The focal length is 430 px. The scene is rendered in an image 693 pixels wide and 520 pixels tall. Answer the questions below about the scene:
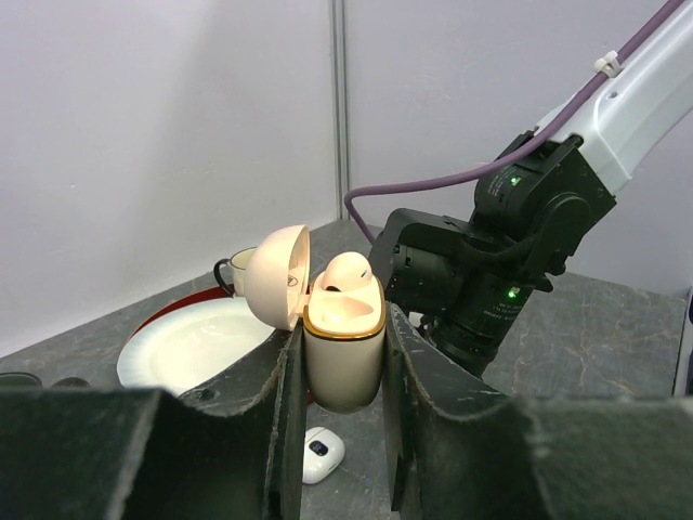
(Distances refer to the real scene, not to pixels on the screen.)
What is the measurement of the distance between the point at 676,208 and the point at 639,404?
803 millimetres

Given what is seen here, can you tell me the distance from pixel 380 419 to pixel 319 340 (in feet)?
1.218

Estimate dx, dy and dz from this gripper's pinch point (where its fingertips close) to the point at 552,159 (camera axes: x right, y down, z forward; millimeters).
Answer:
(131, -85, 123)

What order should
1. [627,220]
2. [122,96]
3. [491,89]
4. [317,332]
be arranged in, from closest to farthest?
1. [317,332]
2. [122,96]
3. [627,220]
4. [491,89]

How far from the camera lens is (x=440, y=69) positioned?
825 millimetres

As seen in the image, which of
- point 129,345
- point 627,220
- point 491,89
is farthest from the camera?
point 491,89

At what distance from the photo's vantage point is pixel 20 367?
53.9 cm

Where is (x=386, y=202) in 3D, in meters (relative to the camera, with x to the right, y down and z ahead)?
(0.078, -0.142, 1.007)

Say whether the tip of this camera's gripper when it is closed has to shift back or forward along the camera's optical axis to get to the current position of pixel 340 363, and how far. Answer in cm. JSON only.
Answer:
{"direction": "back", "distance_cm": 4.2}

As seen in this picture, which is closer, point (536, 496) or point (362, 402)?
point (536, 496)

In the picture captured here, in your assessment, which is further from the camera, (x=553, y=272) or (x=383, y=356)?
(x=553, y=272)

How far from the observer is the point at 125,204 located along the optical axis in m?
0.674

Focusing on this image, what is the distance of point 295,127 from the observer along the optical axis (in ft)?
2.995

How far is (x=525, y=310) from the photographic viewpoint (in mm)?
637

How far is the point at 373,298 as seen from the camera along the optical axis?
0.123 meters

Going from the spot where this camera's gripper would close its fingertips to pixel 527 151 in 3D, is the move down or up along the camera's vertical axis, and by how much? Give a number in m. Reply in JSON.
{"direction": "up", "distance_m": 0.095}

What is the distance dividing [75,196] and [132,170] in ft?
0.305

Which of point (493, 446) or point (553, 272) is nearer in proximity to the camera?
point (493, 446)

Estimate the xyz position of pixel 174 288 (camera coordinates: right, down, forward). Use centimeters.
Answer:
(-30.7, 4.6, 73.0)

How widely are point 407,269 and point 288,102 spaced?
710mm

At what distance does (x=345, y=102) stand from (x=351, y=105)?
15mm

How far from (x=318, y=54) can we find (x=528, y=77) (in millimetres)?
442

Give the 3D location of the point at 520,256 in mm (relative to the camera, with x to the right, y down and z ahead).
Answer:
(112, -4, 284)

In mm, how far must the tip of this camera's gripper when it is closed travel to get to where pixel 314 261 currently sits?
681

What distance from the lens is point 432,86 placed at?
846 mm

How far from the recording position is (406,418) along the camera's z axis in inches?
3.11

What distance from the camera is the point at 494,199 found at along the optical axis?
0.299m
